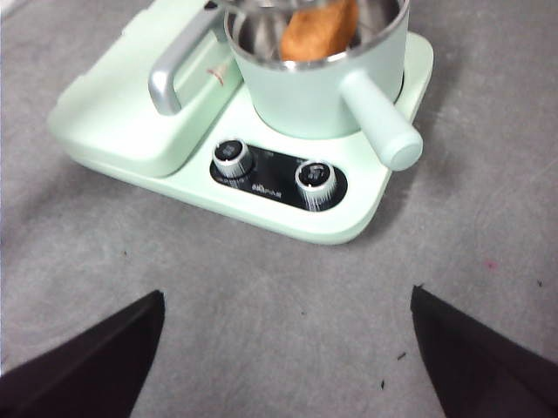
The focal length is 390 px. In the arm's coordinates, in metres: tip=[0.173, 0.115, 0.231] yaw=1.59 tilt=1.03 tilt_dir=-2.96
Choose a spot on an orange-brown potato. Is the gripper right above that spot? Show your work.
Orange-brown potato: at (320, 32)
Where the gripper would land: (360, 416)
Error right in the picture ≈ 0.009 m (measured in the arm's xy plane; from this camera angle, the point appears left of the landing spot)
Error up in the picture ≈ 0.261 m
Picture right, in the arm's axes = (cos(yaw), sin(yaw)) = (cos(1.59), sin(1.59)) = (-0.019, 1.000)
Picture up, in the arm's axes = (-sin(yaw), cos(yaw)) = (-1.000, -0.019)
Move = error right × picture right + error up × picture up = 0.009 × (-0.019, 1.000) + 0.261 × (-1.000, -0.019) = (-0.261, 0.004) m
New position = tip + move = (0.173, 0.115) + (-0.261, 0.004) = (-0.088, 0.119) m
Length of the move = √((-0.261)² + 0.004²) = 0.261 m
Lined up (within 0.02 m)? 0.261 ≥ 0.02, so no
